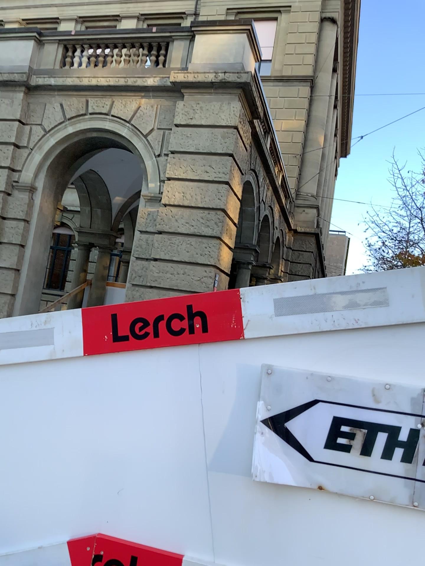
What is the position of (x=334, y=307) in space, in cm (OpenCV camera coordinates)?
(34, 8, 129)

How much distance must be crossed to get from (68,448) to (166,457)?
311 mm

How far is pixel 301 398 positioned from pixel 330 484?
23 cm

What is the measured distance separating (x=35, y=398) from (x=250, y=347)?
2.31 feet

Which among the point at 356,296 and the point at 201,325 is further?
the point at 201,325

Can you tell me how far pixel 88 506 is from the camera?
1.39m

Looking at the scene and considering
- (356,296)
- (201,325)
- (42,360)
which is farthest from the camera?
(42,360)

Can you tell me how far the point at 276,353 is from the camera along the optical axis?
1.33 metres

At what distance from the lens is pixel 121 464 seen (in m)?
1.38

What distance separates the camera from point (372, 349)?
1276 millimetres

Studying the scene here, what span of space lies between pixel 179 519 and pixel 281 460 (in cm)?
34

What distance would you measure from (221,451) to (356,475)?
36 cm

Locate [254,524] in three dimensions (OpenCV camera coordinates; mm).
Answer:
(117, 673, 1281)

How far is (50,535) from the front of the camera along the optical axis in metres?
1.41

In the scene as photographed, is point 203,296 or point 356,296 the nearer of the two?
point 356,296

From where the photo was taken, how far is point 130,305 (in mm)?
1433

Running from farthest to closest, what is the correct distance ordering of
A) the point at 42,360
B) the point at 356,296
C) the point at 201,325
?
the point at 42,360
the point at 201,325
the point at 356,296

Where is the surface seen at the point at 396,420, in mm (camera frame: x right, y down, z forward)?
(468, 364, 1195)

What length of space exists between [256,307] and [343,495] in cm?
54

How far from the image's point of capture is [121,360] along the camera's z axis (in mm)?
1427

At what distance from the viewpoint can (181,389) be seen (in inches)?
54.3

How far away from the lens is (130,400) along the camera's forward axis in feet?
4.62
